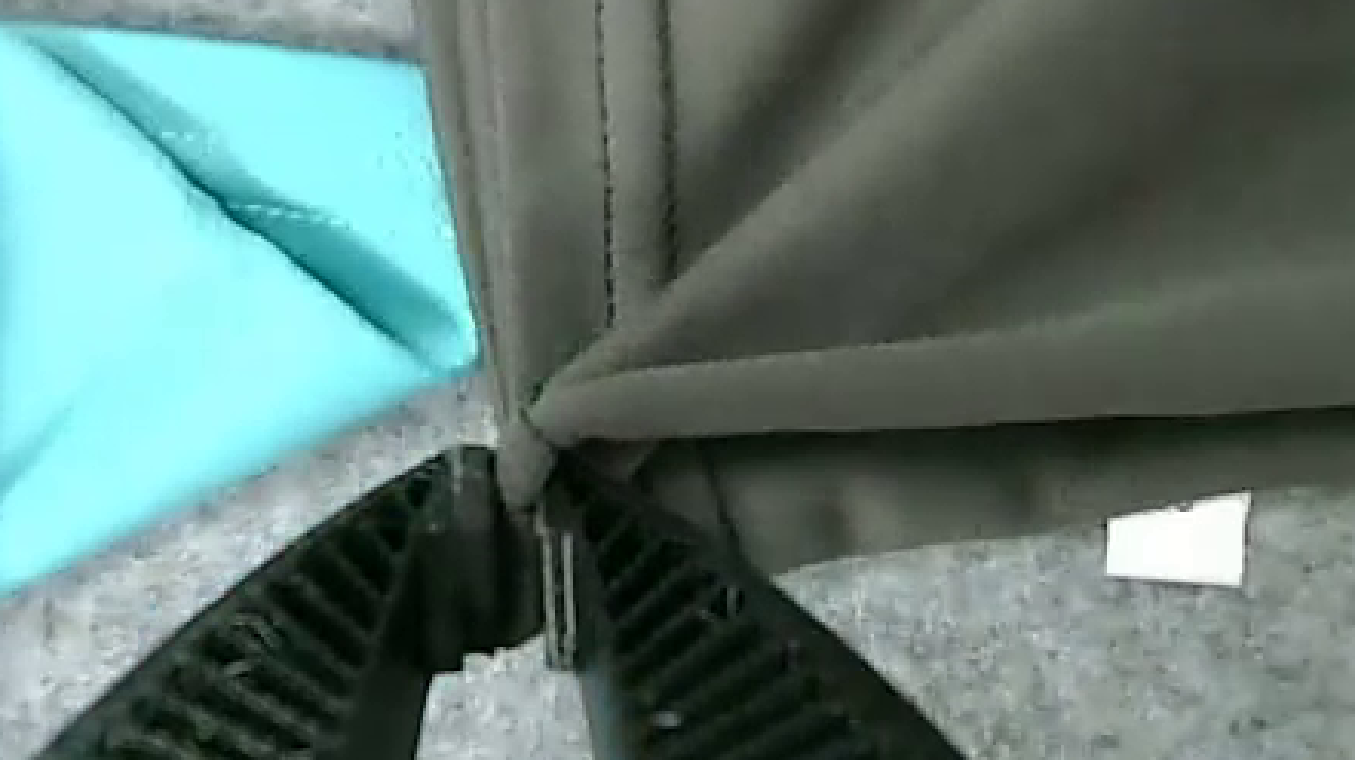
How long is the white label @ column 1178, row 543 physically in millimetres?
14 mm

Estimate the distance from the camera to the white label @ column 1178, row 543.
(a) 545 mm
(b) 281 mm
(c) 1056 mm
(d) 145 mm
d

